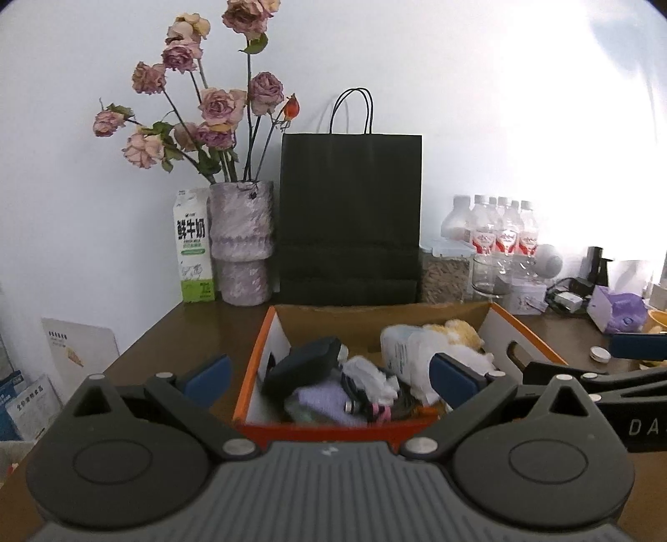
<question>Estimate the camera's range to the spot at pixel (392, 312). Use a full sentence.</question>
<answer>The distance from the camera to the spot at pixel (392, 312) is 17 in.</answer>
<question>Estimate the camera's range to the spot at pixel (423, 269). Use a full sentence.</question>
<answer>The distance from the camera to the spot at pixel (423, 269) is 22 in.</answer>
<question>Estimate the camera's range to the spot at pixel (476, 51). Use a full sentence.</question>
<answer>The distance from the camera to the spot at pixel (476, 51) is 20 in.</answer>
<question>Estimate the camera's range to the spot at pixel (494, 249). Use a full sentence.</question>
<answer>The distance from the camera to the spot at pixel (494, 249) is 24 in.</answer>
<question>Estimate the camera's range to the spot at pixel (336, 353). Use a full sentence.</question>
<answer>The distance from the camera to the spot at pixel (336, 353) is 13 in.</answer>
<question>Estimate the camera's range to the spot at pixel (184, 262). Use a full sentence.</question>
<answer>The distance from the camera to the spot at pixel (184, 262) is 23 in.</answer>
